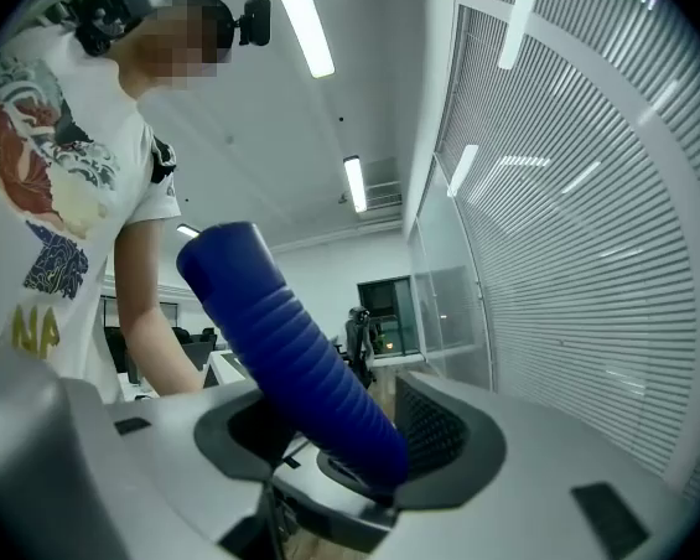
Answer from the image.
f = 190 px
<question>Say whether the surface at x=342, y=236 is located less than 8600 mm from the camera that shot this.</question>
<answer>yes</answer>
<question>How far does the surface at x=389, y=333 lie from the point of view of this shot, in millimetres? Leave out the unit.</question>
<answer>4227</answer>
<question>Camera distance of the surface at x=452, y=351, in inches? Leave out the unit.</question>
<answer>79.0</answer>
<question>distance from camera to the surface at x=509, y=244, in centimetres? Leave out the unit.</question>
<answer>83.6</answer>
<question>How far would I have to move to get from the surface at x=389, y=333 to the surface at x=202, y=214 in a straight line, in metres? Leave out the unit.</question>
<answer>5.001</answer>
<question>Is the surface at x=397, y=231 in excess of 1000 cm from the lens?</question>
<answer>no</answer>
